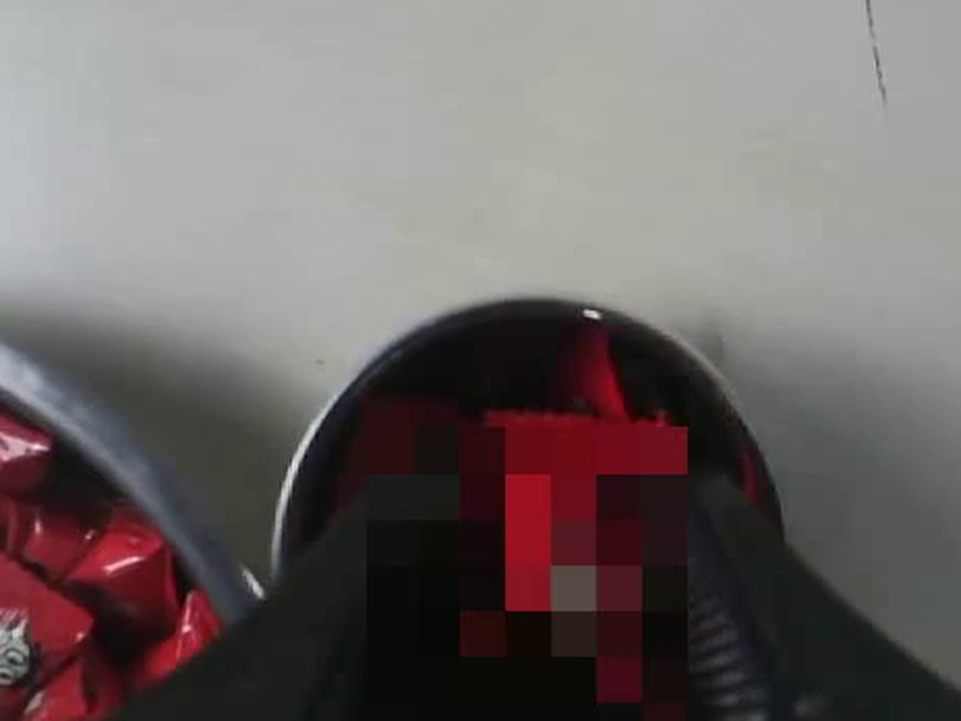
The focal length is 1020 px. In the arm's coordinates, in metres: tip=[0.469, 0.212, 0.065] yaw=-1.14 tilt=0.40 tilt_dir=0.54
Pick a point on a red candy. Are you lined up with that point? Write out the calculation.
Red candy: pixel (11, 630)
Spot straight below the gripper: (562, 441)
Offset right in the picture ≈ -0.096 m
Offset up in the picture ≈ -0.033 m
Picture right, in the arm's axes = (cos(yaw), sin(yaw)) = (cos(-1.14), sin(-1.14)) = (0.418, -0.909)
Picture up, in the arm's axes = (-sin(yaw), cos(yaw)) = (0.909, 0.418)
Move = offset right * picture right + offset up * picture up = -0.096 * (0.418, -0.909) + (-0.033) * (0.909, 0.418) = (-0.070, 0.073) m
New position = tip + move = (0.469, 0.212) + (-0.070, 0.073) = (0.399, 0.285) m
Length of the move = sqrt((-0.070)^2 + 0.073^2) = 0.101 m
Lined up (within 0.02 m)? 0.101 >= 0.02, so no
